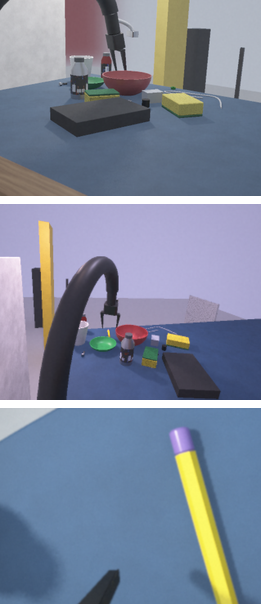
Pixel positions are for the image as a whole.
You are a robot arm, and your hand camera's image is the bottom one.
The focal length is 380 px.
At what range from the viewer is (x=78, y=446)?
19.1cm

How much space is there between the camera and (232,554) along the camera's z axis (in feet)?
0.575

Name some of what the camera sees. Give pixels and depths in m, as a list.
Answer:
- pencil (208, 535): 0.169 m

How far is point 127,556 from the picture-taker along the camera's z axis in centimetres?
18.9

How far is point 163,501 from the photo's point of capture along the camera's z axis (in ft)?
0.597

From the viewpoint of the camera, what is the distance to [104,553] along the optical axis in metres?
0.191
